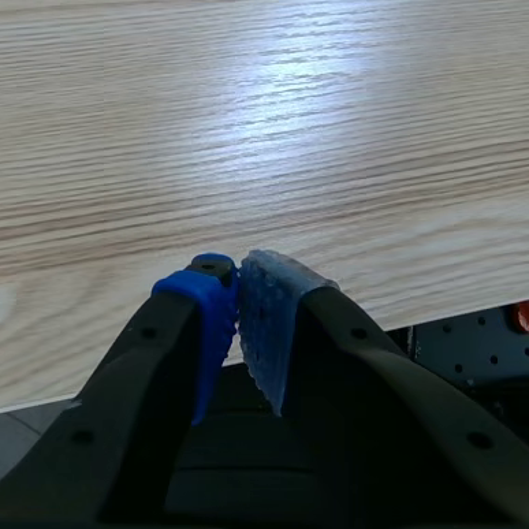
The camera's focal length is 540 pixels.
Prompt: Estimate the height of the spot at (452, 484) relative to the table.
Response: It's 9.3 centimetres up.

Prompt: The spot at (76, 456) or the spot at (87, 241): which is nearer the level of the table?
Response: The spot at (87, 241) is lower.

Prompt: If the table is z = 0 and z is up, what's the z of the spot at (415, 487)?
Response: Its height is 8.5 centimetres.

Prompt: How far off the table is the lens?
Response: The camera is at 15.7 centimetres.

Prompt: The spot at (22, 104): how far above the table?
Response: It's 0.0 centimetres up.

